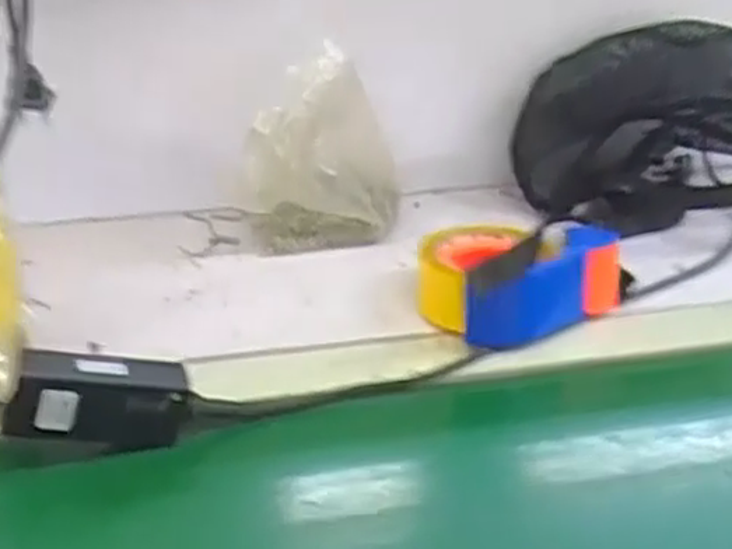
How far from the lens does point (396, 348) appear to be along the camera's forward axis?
29.20 inches

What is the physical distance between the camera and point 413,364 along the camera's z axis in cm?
72.6

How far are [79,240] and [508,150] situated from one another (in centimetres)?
40.9

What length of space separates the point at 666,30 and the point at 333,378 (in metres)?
0.446

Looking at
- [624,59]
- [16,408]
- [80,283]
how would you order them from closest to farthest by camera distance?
[16,408], [80,283], [624,59]

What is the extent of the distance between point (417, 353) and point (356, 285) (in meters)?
0.099

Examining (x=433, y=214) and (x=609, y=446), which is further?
(x=433, y=214)

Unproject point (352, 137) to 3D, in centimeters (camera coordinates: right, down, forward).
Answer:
(-1.2, -11.8, 82.9)

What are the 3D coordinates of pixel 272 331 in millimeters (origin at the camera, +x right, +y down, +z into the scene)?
(-74, 45, 752)

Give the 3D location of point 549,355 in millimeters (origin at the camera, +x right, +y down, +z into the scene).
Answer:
(137, 60, 727)

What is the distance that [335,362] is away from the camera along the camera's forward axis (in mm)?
726

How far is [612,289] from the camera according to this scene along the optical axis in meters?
0.770

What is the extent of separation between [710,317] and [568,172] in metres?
0.234

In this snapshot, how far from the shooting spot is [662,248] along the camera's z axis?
870 millimetres

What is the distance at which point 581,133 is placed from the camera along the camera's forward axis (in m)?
0.928

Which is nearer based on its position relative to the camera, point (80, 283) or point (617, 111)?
point (80, 283)

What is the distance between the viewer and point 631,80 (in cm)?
90.5

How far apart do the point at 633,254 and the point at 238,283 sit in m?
0.345

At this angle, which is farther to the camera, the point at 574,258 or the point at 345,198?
the point at 345,198

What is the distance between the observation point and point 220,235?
881 mm

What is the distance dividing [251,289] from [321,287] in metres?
0.059

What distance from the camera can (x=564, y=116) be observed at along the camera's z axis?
92.2 centimetres

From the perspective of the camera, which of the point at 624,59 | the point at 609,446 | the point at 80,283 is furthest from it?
the point at 624,59
